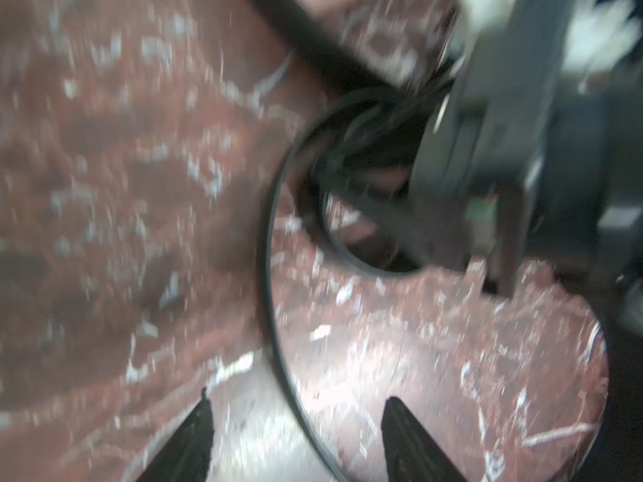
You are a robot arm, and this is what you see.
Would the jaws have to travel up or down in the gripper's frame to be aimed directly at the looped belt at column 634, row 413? down
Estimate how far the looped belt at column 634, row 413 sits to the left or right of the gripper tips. 296 mm to the right
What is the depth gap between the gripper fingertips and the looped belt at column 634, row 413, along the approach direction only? ~103 mm
